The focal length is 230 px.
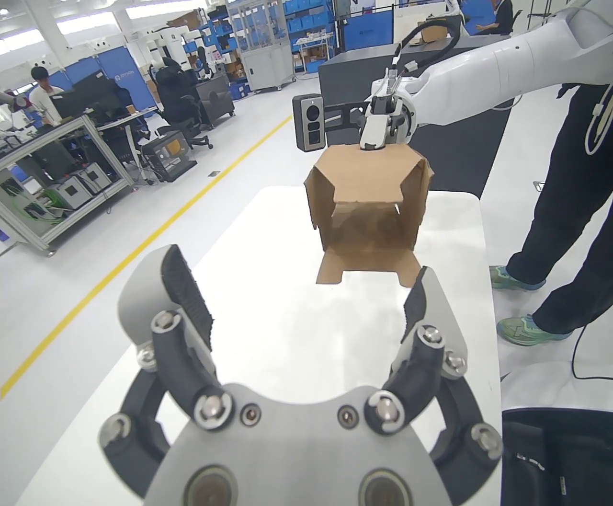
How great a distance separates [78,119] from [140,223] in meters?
1.309

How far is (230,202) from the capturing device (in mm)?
2054

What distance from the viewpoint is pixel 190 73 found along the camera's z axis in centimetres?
355.2

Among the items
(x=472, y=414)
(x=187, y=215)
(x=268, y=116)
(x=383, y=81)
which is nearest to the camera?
(x=472, y=414)

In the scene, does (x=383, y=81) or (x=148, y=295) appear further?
(x=383, y=81)

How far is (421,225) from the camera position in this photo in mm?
488

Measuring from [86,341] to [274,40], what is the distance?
6236 mm

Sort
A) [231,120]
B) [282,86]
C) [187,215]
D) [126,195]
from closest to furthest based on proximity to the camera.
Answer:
[187,215]
[126,195]
[231,120]
[282,86]

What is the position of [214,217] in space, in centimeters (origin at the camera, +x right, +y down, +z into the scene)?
(-70.7, -32.0, 193.4)

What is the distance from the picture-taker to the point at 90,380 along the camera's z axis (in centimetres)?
114.3

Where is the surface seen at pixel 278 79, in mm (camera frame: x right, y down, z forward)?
(-441, -3909, 4950)

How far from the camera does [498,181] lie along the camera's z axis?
5.206 feet

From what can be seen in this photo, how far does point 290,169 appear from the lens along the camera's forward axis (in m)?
2.268

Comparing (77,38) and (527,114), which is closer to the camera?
(527,114)

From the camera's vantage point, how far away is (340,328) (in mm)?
377

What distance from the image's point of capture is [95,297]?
61.91 inches

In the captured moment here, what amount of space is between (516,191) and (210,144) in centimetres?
348.8

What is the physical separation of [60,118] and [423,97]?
3569 millimetres

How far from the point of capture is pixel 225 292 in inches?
19.13

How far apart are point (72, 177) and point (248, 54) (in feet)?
14.755

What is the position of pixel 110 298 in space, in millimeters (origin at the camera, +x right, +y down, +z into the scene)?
(-1306, 303, 1532)

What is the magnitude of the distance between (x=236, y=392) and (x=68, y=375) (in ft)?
5.976

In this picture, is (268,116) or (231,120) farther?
(231,120)
